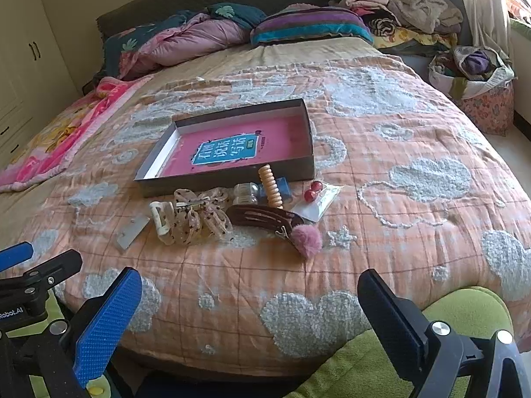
Q: Is the list [the pink pompom, the grey card at (130, 235)] already sorted by image x from smallest to largest, with x growing rightward?
[1] yes [2] no
A: [2]
Q: Would pulling the grey card at (130, 235) toward the pink pompom mean dragging it to the left in the image?
[1] no [2] yes
A: [1]
